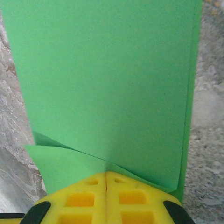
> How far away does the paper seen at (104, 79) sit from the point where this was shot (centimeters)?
7.7 cm, roughly.
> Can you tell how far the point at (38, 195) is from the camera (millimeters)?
It's roughly 156 mm from the lens.
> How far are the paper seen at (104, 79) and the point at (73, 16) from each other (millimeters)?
Straight line: 30 mm.
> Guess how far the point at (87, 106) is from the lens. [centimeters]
I'd estimate 8.8 cm.
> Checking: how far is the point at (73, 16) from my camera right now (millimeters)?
Depth: 77 mm.
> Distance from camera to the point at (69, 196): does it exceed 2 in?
yes
